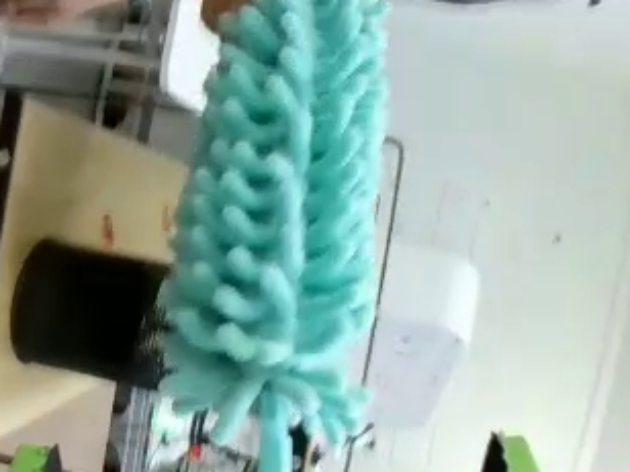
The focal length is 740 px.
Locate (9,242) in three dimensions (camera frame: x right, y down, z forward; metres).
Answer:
(-0.163, 0.003, 0.375)

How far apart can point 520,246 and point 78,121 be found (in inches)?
132.03

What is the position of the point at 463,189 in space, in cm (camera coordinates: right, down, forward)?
(73.4, -23.1, 361.5)

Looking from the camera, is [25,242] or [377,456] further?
[377,456]

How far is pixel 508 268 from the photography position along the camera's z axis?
3.590m

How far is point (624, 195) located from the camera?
349.1cm

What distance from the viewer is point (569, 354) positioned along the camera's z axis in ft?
11.613

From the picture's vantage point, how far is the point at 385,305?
14.56 inches

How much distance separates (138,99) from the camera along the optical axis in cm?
365.7

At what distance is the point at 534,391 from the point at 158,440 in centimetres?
214.1

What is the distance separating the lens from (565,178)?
11.632 feet

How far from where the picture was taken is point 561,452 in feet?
11.626

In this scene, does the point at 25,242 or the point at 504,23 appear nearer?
the point at 25,242

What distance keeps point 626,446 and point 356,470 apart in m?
1.364

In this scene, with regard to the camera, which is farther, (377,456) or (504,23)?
(377,456)

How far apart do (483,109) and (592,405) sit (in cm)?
157.5

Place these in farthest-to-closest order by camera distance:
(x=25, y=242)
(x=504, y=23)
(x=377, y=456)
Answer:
(x=377, y=456)
(x=504, y=23)
(x=25, y=242)

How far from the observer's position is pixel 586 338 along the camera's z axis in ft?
11.569

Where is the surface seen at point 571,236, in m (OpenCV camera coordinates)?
(1.276, -0.002, 3.542)

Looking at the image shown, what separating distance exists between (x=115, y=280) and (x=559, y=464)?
11.818ft

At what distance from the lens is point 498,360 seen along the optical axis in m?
3.595

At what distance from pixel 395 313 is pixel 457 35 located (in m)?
3.441

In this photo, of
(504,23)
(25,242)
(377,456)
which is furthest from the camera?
(377,456)
